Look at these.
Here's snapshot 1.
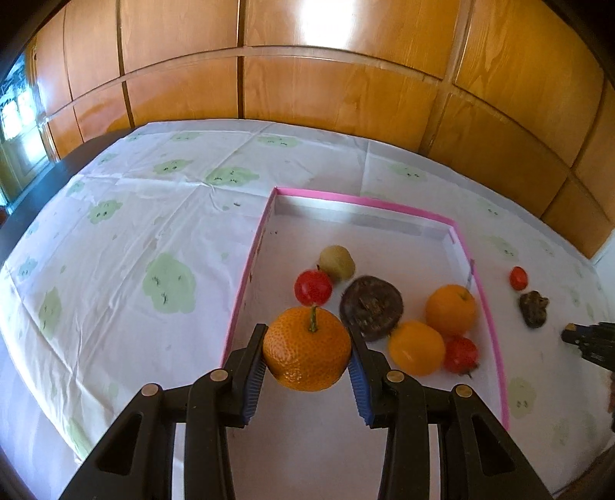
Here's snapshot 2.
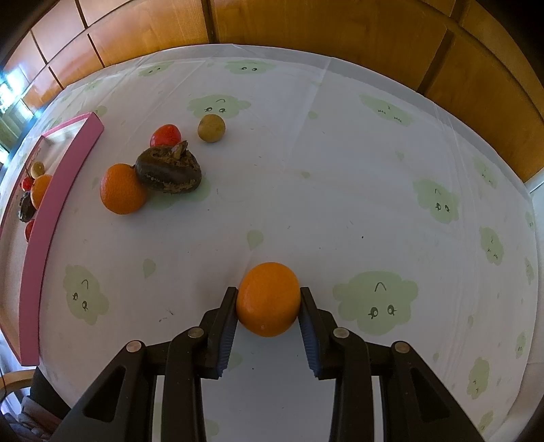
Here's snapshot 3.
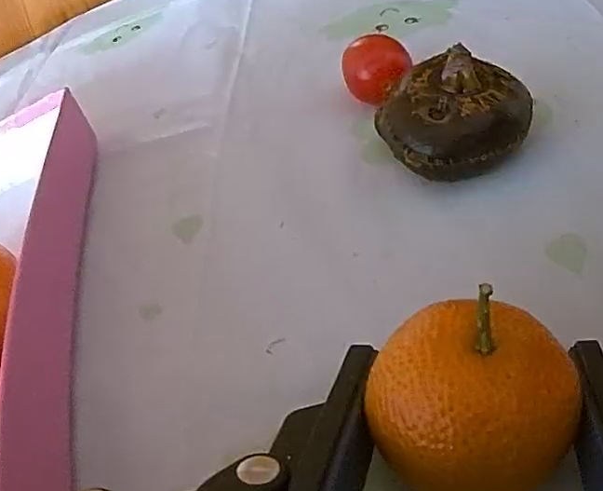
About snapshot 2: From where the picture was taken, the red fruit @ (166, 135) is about 14.2 cm away.
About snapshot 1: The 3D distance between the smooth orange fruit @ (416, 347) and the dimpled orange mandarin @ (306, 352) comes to 7.8 cm.
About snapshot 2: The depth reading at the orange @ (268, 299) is 9.6 cm.
